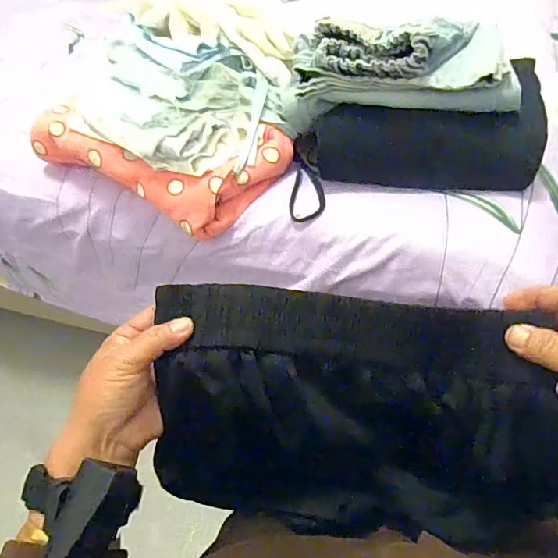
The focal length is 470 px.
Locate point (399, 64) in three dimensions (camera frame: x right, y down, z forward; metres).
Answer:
(0.136, -0.239, 0.539)

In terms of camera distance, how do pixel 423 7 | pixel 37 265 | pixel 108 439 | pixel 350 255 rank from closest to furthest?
pixel 108 439, pixel 350 255, pixel 37 265, pixel 423 7

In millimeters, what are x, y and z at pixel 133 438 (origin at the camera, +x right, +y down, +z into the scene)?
(-105, 116, 331)

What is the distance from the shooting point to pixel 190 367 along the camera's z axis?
1.098 ft

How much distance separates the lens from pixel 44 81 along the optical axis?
93.9 cm

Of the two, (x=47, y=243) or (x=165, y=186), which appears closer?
(x=165, y=186)

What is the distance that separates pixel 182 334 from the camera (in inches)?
12.93

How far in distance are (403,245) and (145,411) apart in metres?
0.38

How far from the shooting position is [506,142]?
59.3cm

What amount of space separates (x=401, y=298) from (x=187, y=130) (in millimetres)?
351

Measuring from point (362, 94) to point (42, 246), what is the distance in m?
0.59

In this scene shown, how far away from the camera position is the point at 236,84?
0.65 m

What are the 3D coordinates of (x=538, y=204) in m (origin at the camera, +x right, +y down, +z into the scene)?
(0.333, -0.094, 0.591)

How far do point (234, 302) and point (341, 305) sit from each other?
8.0 centimetres

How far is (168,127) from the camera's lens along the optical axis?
61.3 cm

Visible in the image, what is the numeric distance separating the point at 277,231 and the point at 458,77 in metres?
0.28

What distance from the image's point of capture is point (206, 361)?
1.104 ft

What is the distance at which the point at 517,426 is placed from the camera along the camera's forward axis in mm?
301

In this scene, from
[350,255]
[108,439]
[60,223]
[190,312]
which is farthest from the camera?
[60,223]

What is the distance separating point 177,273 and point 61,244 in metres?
0.22

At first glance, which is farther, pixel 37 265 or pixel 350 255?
pixel 37 265

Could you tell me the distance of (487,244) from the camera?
0.56 metres
